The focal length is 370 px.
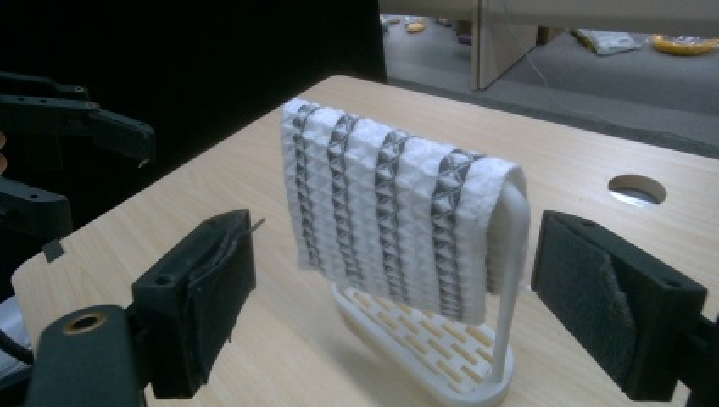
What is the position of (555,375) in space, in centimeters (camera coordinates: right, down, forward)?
(14.1, 12.4, 26.3)

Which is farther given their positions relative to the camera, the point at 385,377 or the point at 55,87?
the point at 385,377

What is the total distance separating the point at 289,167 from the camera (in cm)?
23.3

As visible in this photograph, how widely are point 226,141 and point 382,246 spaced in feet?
1.574

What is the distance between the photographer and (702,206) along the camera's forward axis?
342 mm

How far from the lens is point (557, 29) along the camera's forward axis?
2004 mm

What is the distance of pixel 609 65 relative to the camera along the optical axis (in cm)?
170.3

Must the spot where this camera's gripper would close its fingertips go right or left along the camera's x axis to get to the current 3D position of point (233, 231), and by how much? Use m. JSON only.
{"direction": "left", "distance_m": 0.037}

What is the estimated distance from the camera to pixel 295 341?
0.322 metres

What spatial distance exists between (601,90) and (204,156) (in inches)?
65.92

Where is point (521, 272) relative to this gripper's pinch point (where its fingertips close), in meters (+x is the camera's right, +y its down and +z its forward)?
(0.066, 0.025, 0.057)

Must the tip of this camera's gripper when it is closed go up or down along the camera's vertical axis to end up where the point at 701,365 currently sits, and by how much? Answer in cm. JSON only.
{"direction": "down", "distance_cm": 2.0}

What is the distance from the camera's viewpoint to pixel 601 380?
25.5 centimetres

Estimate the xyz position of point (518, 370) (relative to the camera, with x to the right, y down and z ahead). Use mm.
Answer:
(117, 123, 270)

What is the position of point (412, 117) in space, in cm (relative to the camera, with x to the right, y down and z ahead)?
(8.1, -12.9, 55.5)

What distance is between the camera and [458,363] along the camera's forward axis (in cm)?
27.1

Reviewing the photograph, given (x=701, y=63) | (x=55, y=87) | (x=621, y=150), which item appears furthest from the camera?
(x=701, y=63)

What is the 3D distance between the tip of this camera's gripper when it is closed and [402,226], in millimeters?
75

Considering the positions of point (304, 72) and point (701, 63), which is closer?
point (304, 72)

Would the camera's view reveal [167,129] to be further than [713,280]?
Yes

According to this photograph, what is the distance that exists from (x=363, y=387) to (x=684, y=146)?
4.935ft

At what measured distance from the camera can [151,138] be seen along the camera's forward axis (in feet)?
0.784

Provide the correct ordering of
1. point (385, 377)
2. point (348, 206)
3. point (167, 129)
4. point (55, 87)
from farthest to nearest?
1. point (167, 129)
2. point (385, 377)
3. point (55, 87)
4. point (348, 206)

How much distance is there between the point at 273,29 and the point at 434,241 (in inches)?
50.89

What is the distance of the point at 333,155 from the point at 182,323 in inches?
5.53

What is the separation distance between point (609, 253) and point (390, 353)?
0.235m

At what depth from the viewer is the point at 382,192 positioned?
18.1 cm
